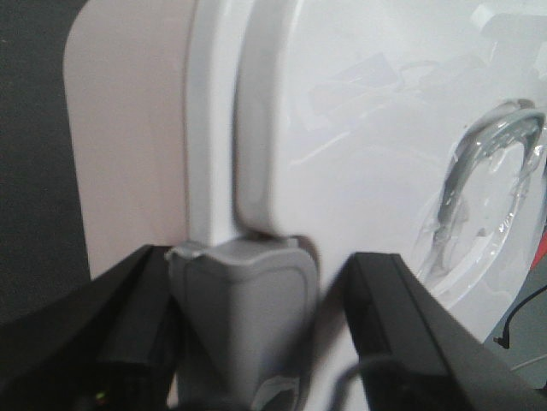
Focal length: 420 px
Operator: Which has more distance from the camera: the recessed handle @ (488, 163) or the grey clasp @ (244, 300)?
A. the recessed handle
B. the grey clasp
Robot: A
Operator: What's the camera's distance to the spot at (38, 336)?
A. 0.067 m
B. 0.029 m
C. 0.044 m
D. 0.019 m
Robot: A
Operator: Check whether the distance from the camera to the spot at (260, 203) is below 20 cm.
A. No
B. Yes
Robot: B
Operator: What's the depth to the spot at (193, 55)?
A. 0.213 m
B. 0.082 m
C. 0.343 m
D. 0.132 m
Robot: B
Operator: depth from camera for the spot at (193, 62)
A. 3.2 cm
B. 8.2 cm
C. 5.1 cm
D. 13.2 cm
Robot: B
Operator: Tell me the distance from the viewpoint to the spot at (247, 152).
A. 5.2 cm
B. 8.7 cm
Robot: B
